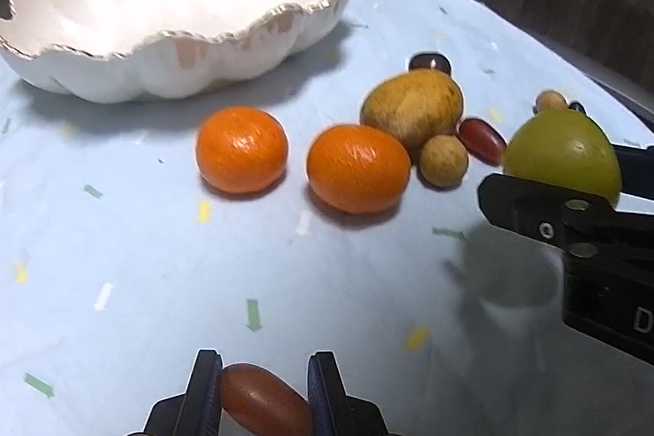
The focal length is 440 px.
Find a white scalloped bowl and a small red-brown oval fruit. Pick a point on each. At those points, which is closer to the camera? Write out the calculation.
White scalloped bowl: at (181, 15), depth: about 34.5 cm
Small red-brown oval fruit: at (260, 400), depth: about 11.1 cm
Compare the depths: 11.1 < 34.5
Answer: small red-brown oval fruit
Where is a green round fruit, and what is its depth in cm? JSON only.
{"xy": [559, 147], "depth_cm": 11.7}
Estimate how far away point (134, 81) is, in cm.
22.1
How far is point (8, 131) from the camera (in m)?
0.266
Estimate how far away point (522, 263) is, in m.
0.177
